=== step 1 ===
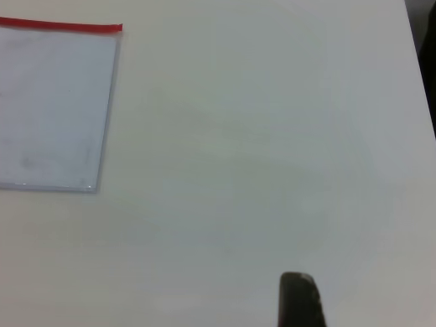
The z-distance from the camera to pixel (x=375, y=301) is 490 millimeters.
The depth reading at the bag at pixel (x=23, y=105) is 572 millimeters.
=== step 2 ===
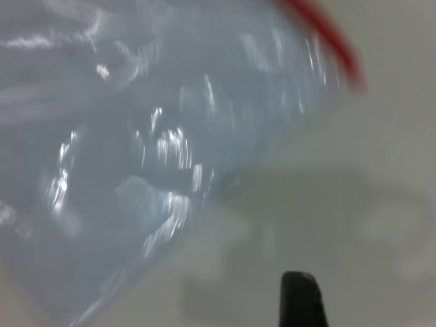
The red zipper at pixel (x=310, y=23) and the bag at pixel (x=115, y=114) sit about 138 millimeters from each other.
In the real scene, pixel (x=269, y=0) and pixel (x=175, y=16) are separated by 61 millimeters, point to point.
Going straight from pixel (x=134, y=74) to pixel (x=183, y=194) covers 82 millimeters.
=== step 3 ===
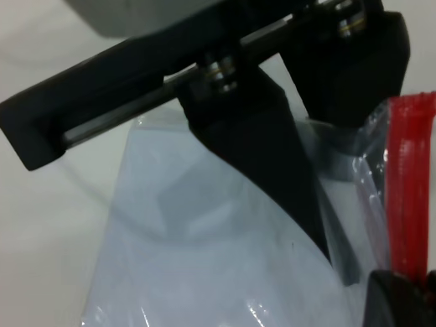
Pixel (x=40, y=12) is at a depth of 371 millimeters.
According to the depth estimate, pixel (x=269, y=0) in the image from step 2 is 332 millimeters from the camera.
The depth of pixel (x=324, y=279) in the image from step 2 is 320 millimeters.
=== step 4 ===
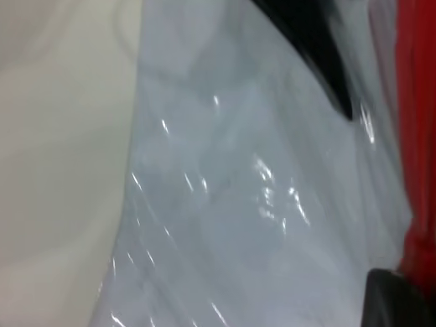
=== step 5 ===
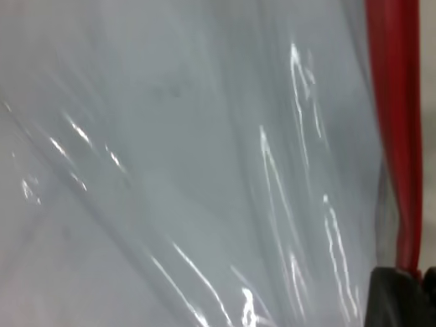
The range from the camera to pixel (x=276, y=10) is 219 millimeters.
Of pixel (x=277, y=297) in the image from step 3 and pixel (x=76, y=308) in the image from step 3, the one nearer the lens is pixel (x=277, y=297) in the image from step 3.
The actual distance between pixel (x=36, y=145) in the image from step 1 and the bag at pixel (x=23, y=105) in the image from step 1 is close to 57 millimeters.
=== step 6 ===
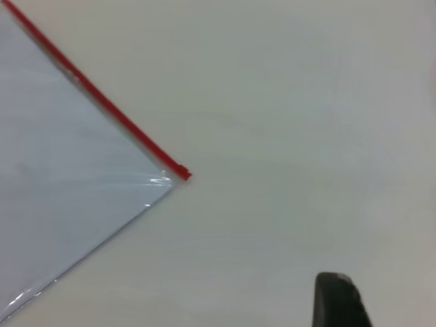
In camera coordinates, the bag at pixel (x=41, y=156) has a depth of 550 millimeters.
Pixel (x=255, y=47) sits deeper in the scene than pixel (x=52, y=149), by 98 millimeters.
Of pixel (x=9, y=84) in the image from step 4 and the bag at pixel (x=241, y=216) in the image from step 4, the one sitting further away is pixel (x=9, y=84) in the image from step 4.
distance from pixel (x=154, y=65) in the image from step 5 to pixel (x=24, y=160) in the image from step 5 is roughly 81 millimeters
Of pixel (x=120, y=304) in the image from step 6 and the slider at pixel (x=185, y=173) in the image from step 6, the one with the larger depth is the slider at pixel (x=185, y=173) in the image from step 6.
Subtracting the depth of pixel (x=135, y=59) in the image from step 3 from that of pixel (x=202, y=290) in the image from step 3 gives 150 millimeters.
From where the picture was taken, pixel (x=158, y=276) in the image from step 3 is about 277 millimeters away.
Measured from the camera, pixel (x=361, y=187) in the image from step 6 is 551 millimeters away.
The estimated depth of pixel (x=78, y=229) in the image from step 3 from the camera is 310 millimeters.
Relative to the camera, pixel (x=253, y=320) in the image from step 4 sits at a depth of 272 millimeters.
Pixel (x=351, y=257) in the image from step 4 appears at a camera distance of 259 millimeters.
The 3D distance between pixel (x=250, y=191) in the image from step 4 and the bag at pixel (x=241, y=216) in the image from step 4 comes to 15 millimeters.
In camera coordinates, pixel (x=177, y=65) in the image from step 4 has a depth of 327 millimeters.
